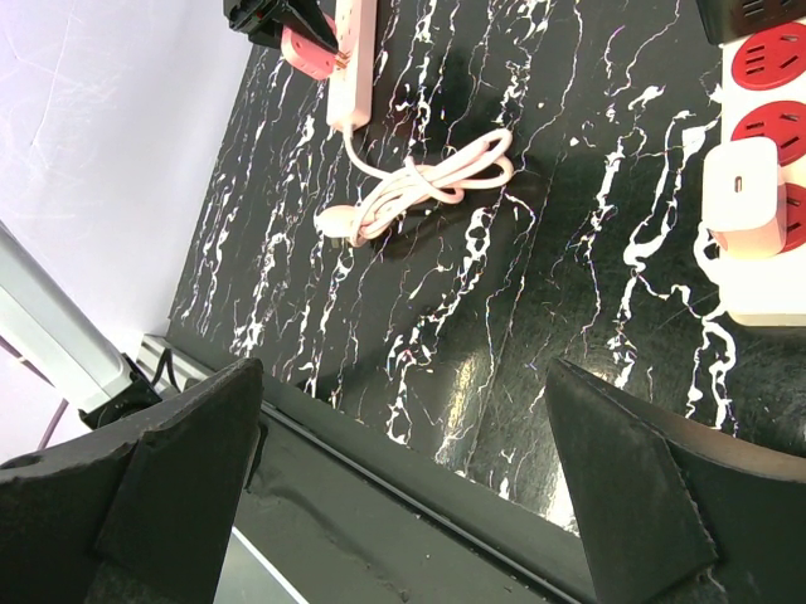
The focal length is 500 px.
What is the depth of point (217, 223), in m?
0.717
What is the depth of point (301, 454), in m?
0.480
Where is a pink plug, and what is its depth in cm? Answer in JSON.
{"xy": [309, 57], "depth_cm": 48.5}
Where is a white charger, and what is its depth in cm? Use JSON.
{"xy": [743, 179], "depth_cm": 21.2}
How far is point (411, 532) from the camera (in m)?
0.374
